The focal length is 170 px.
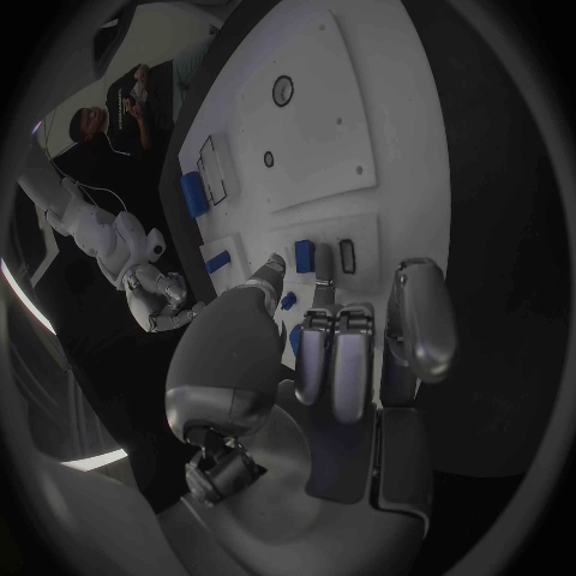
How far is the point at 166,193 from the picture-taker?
41.6 cm

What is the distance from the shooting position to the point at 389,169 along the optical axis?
3.40 inches

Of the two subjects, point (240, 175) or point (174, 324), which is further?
point (174, 324)

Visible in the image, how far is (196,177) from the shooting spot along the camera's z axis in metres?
0.218

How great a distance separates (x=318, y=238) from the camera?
0.138m

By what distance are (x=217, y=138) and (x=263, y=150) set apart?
7.7cm

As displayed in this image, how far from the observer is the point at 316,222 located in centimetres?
13.4

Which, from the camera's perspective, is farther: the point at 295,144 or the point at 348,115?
the point at 295,144

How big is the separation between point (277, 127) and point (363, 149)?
0.244 feet

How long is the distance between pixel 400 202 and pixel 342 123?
5.8 cm

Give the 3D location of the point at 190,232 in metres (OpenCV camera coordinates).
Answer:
(-0.265, -0.122, 0.381)

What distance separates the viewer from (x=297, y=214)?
0.496 ft

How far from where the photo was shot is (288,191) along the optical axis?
13.6 centimetres

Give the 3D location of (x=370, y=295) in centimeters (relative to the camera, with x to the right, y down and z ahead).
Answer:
(7.4, 0.5, 13.7)

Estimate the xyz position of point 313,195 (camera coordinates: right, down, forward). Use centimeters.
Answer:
(2.0, -6.1, 12.3)

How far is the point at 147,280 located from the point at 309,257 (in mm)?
248

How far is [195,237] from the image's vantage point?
1.211 feet

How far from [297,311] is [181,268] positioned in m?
0.598

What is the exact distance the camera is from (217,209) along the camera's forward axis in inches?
9.30

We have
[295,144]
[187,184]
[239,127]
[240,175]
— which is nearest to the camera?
[295,144]

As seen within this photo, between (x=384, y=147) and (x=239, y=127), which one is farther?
(x=239, y=127)

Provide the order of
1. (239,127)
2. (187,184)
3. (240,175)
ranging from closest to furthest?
1. (239,127)
2. (240,175)
3. (187,184)

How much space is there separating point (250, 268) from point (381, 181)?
196 mm
